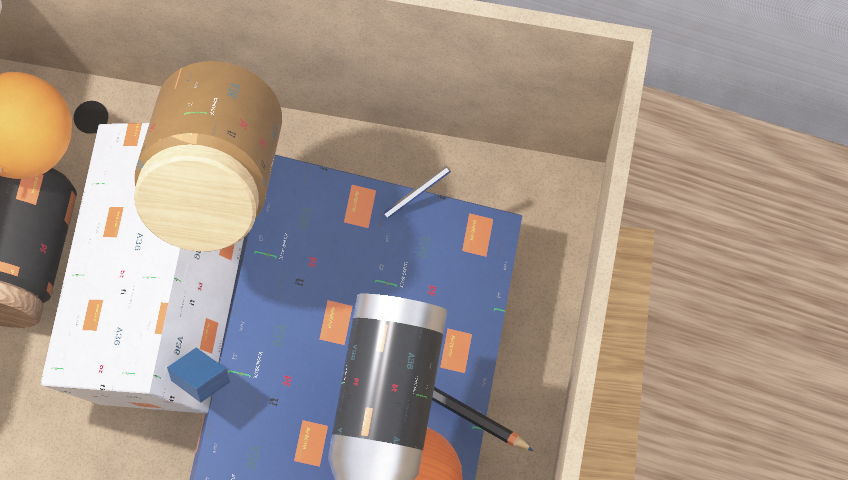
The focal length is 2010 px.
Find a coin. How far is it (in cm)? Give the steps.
Location: (90, 116)
Edge pixels: (78, 127), (103, 105)
Size in the image = sqrt((103 - 78)^2 + (127 - 105)^2) = 33 px
True size: about 2.4 cm
Depth = focal length * true size / size in the image = 2010 * 2.4 / 33 = 146.2 cm
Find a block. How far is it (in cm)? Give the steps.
Location: (198, 374)
Edge pixels: (180, 387), (216, 362)
Size in the image = sqrt((216 - 180)^2 + (387 - 362)^2) = 44 px
True size: about 2.8 cm
Depth = focal length * true size / size in the image = 2010 * 2.8 / 44 = 127.9 cm
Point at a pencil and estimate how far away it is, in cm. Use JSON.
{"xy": [479, 419], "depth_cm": 132.3}
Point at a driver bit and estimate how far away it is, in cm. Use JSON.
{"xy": [417, 191], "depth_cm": 136.3}
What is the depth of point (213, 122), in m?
1.216
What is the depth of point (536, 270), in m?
1.437
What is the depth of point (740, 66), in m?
1.742
